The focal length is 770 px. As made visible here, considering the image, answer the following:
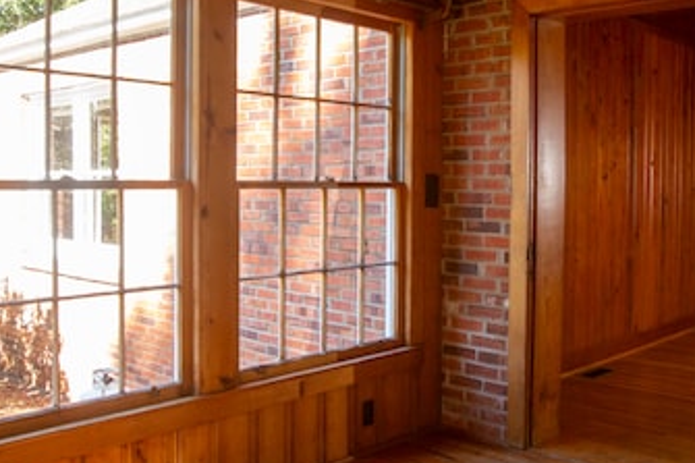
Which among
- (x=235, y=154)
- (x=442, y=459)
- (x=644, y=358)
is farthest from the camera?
(x=644, y=358)

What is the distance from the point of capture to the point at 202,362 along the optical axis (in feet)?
10.0

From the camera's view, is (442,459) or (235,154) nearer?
(235,154)

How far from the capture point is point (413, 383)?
4.03 metres

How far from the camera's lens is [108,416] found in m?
2.80

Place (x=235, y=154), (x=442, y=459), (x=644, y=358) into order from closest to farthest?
(x=235, y=154) < (x=442, y=459) < (x=644, y=358)

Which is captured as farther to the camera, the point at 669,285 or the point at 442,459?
the point at 669,285

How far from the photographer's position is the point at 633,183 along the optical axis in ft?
20.2

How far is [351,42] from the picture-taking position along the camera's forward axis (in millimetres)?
3729

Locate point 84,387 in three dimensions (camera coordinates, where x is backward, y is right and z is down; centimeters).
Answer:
(-284, -96, 56)

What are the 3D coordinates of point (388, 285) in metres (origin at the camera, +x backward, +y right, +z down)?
(-3.95, 0.21, 0.27)

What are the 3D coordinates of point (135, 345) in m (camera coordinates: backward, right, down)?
(-2.93, -0.79, 0.43)

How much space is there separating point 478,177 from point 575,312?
6.66ft

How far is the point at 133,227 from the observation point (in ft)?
9.57

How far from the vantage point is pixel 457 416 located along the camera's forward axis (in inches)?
162

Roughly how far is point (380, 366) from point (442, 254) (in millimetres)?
721

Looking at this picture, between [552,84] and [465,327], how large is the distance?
132 centimetres

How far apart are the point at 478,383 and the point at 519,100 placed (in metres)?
1.46

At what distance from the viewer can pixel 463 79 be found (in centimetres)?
399

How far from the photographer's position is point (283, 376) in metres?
3.38

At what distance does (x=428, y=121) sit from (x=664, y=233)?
3.57 meters

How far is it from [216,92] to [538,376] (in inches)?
83.0
